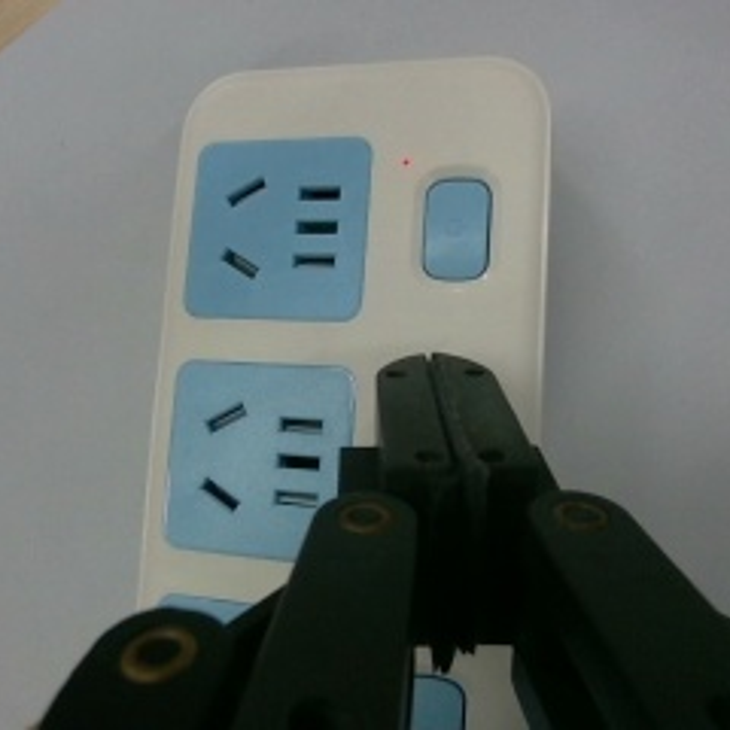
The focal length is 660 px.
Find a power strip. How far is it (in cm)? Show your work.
Position in the image: (360, 223)
Edge pixels: (166, 328), (543, 343)
Size in pixels = √((543 - 166)² + (343 - 328)²) = 377 px
Physical size ≈ 6.9 cm
Depth = focal length · physical size / size in pixels = 660 · 6.9 / 377 = 12.1 cm
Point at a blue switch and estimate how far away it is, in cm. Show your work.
Position in the image: (460, 202)
Edge pixels: (457, 180), (457, 281)
Size in pixels = 281 - 180 = 101 px
Physical size ≈ 1.8 cm
Depth = focal length · physical size / size in pixels = 660 · 1.8 / 101 = 11.8 cm
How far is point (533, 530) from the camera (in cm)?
7.0
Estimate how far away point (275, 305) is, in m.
0.120
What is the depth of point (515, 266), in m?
0.113
